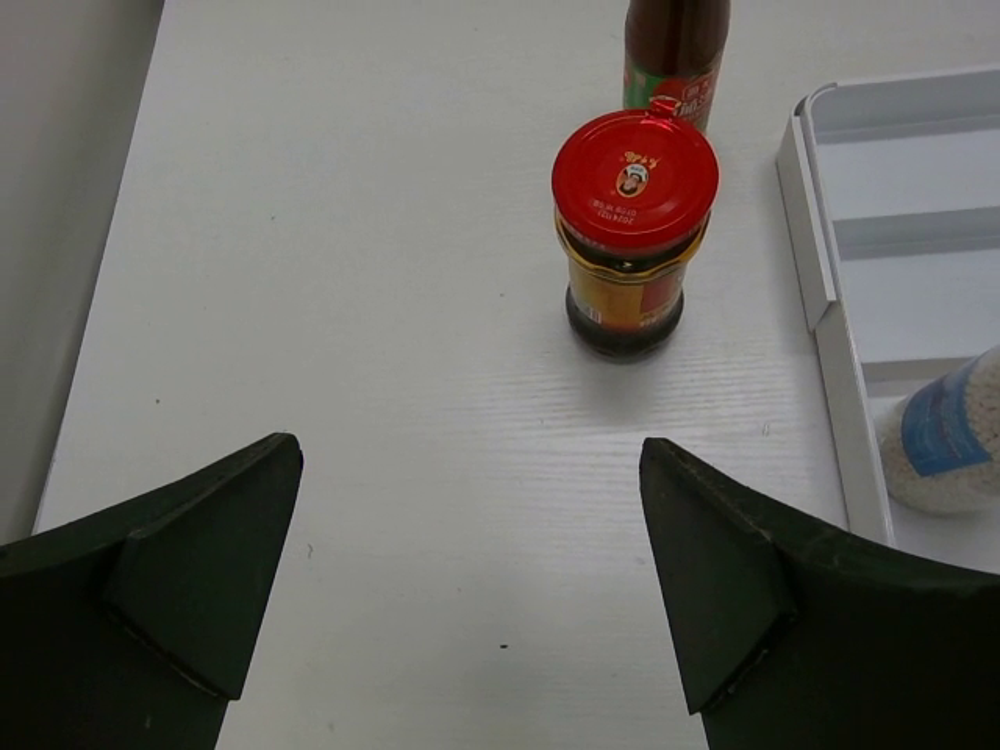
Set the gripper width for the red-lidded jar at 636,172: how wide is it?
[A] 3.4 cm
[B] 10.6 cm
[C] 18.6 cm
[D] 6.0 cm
D
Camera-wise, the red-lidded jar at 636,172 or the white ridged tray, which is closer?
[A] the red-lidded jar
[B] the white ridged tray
A
